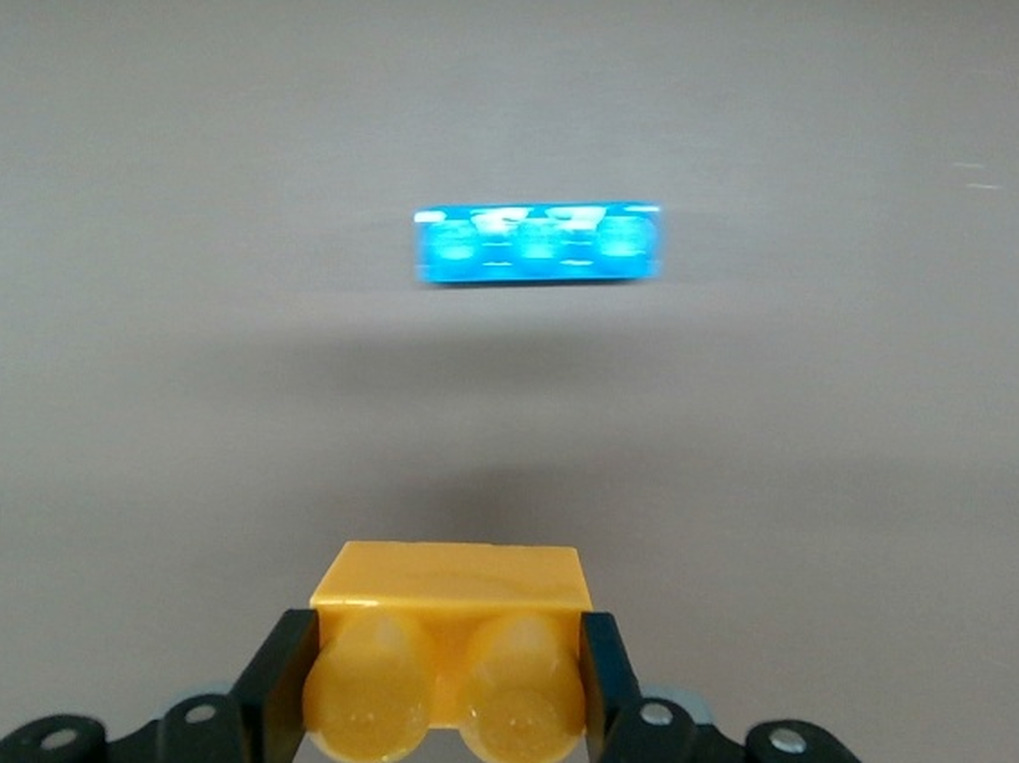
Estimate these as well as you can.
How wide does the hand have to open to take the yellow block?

5.2 centimeters.

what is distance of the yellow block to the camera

15.0 centimeters.

